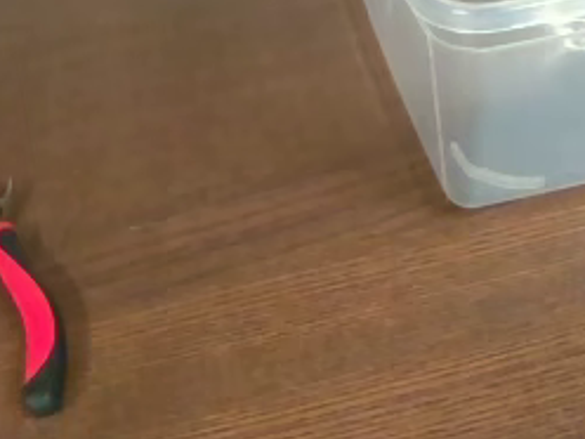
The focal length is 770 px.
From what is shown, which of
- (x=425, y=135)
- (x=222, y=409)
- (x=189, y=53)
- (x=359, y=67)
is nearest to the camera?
(x=222, y=409)

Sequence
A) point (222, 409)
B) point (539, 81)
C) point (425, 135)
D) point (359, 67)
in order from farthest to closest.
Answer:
1. point (359, 67)
2. point (425, 135)
3. point (222, 409)
4. point (539, 81)

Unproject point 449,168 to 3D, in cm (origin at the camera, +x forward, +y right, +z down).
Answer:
(26.2, 5.4, -1.8)

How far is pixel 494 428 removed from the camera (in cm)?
23.2

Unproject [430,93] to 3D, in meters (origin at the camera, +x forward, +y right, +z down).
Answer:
(0.228, 0.042, -0.038)

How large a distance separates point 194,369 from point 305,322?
0.130ft

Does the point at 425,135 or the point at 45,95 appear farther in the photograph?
the point at 45,95

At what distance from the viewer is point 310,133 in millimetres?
318

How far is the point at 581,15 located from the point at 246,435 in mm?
159

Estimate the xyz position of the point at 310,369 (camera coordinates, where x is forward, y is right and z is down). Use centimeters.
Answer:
(25.4, 0.6, 4.8)

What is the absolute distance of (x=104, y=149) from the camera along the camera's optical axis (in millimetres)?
331

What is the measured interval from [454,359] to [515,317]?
26 mm

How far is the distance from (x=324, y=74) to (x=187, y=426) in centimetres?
16.5

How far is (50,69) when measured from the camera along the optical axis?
1.218 ft

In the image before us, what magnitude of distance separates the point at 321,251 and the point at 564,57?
0.111 meters

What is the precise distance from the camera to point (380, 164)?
30.3cm

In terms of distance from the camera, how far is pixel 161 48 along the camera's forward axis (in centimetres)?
36.8

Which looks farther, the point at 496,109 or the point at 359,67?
the point at 359,67

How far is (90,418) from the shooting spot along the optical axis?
25.7 cm

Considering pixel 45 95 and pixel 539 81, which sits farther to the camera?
pixel 45 95

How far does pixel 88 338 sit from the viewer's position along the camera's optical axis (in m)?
0.275

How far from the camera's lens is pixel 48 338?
0.265 metres

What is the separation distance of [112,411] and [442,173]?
0.136 m
